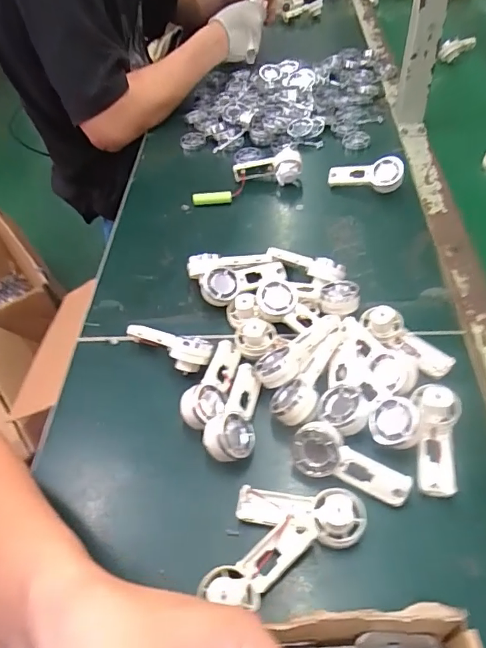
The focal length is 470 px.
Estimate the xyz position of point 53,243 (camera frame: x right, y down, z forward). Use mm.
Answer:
(-809, -342, 2020)

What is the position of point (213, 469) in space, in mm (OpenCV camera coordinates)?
(-24, 122, 399)

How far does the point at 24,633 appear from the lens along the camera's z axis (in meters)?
0.214

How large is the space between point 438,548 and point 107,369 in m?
0.334

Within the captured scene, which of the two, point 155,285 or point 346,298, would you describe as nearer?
point 346,298

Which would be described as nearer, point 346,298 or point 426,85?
point 346,298

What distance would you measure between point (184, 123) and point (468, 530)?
0.657 meters

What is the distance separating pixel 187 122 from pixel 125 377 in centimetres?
45.5

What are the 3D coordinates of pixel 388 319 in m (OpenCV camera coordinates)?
(0.141, -0.004, 0.460)

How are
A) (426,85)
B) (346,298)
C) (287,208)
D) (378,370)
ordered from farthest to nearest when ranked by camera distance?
(426,85)
(287,208)
(346,298)
(378,370)

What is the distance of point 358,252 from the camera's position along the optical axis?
0.556 metres

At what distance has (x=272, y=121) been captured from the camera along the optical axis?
704 millimetres

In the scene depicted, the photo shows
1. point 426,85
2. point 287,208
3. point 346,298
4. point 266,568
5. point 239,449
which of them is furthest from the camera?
point 426,85

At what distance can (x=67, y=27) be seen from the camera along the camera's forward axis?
0.663 m

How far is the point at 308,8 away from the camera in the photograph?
3.369 feet

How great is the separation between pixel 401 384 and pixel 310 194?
32.5 cm

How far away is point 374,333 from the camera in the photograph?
459mm

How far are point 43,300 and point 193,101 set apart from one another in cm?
59.2

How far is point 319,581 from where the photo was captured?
34.5cm

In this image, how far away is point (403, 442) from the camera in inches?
15.01

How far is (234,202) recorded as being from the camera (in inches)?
25.23

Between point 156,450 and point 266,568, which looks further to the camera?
point 156,450

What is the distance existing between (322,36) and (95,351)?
3.167 feet
